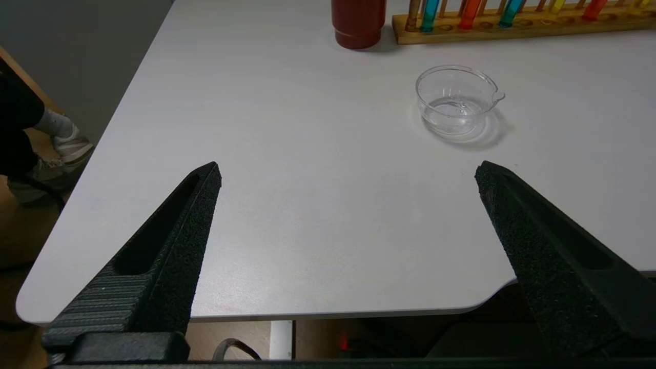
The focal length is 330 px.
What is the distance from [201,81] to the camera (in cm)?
45.0

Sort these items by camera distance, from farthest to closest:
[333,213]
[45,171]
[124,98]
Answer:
[45,171] > [124,98] > [333,213]

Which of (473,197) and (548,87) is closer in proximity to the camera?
(473,197)

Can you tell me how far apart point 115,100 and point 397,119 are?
83.6cm

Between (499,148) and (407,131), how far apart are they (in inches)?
3.82

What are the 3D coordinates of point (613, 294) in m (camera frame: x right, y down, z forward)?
(0.060, 0.023, 0.068)

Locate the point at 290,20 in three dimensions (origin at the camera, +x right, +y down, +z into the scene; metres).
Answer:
(-0.055, -0.258, 0.525)

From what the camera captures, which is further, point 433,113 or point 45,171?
point 45,171

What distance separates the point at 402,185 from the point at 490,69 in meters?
0.22

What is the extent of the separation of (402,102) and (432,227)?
0.556 feet

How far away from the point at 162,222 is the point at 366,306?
212mm

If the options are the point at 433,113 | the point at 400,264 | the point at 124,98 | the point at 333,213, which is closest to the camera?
the point at 400,264

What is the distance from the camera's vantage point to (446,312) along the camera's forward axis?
26.3 centimetres

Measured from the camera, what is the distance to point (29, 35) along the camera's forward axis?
2.387 feet

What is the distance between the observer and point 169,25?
1.788 ft

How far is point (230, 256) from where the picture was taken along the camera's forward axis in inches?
11.78

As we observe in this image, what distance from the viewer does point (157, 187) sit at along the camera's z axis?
35.1 cm

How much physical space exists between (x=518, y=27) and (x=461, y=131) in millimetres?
240

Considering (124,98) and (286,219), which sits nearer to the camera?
(286,219)

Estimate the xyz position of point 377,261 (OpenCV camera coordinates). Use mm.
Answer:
(46, 69, 286)

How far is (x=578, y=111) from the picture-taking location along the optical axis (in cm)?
36.9

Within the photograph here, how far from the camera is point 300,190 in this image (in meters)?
0.34

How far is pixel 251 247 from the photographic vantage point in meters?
0.30
